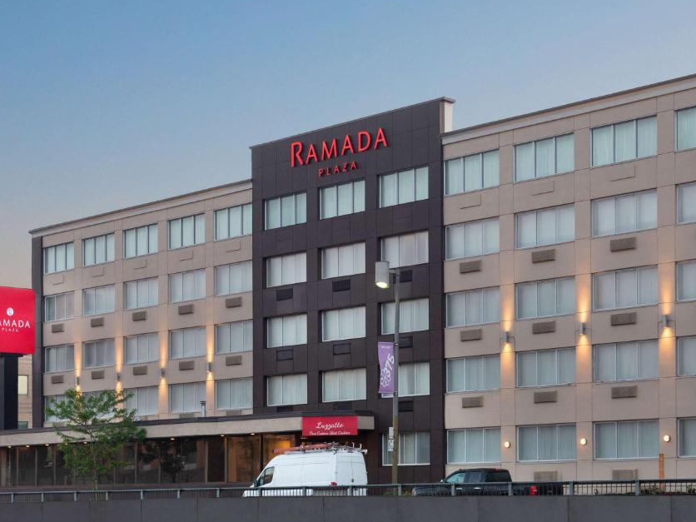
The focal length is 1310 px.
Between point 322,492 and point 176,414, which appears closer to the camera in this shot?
point 322,492

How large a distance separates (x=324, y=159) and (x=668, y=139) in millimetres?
20105

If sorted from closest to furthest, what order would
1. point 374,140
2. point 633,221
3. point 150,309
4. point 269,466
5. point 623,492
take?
point 623,492
point 269,466
point 633,221
point 374,140
point 150,309

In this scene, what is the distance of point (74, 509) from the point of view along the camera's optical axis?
41362mm

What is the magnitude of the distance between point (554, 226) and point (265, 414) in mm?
18763

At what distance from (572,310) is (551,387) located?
3.57 metres

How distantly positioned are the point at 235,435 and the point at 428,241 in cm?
1502

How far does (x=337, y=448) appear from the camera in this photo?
4766 cm

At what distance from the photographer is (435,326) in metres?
63.4

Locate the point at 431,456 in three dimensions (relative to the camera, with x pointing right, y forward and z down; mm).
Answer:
(4010, 62758, 9378)

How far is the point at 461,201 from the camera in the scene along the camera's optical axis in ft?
206

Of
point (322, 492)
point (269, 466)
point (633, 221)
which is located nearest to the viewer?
point (322, 492)

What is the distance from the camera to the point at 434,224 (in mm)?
63745

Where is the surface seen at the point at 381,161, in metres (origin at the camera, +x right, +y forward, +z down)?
(1.70, 66.13, -5.01)

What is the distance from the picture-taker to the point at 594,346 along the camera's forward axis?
189 feet

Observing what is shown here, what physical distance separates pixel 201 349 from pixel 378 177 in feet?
54.0

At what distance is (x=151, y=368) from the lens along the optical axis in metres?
77.7

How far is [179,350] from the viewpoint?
7663cm

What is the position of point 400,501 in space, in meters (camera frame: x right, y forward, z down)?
(1.27, 31.41, 5.77)

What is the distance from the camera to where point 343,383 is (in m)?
67.6

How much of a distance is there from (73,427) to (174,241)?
489 inches

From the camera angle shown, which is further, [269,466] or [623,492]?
[269,466]

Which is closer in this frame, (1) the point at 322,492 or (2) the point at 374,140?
(1) the point at 322,492
